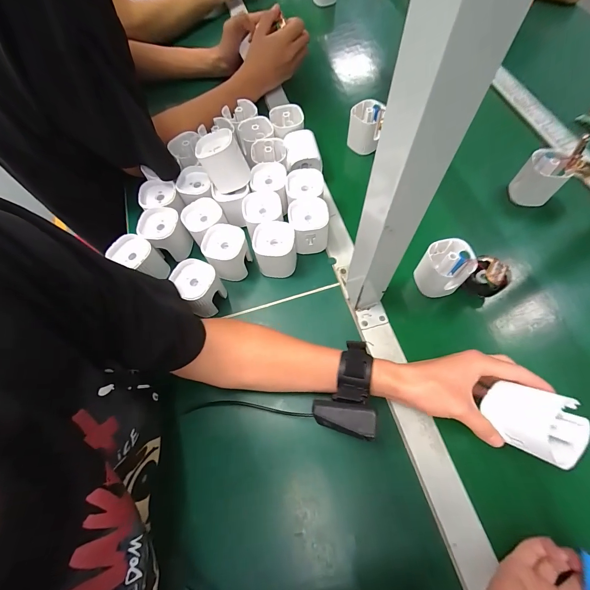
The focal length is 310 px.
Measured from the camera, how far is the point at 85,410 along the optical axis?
21.8 cm

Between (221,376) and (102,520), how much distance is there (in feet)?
0.533

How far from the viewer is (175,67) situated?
2.195ft

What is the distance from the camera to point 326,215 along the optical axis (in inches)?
16.90

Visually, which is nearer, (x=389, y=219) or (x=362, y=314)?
(x=389, y=219)

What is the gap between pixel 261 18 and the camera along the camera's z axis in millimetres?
603

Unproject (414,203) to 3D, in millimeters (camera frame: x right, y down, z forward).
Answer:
(92, -71, 238)

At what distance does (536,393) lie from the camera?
0.290m

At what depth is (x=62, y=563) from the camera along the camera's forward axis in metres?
0.188

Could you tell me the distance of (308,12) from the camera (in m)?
0.862

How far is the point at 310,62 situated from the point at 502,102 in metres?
0.372

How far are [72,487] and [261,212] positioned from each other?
0.361 metres

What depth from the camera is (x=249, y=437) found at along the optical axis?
0.383 metres

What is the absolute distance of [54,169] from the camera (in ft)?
1.412

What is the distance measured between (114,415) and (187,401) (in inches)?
5.51

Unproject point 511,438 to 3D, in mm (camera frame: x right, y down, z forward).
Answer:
(207, 137, 295)

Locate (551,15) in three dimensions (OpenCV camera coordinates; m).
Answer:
(0.603, -0.657, 0.723)

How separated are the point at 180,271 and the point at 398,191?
29.3cm

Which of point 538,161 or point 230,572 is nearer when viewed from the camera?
point 230,572

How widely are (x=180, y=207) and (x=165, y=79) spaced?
44.0 cm

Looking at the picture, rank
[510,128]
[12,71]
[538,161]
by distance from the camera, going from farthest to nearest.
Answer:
[510,128] > [538,161] > [12,71]

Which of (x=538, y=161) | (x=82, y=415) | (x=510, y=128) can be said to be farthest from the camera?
(x=510, y=128)

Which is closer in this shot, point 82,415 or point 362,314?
point 82,415
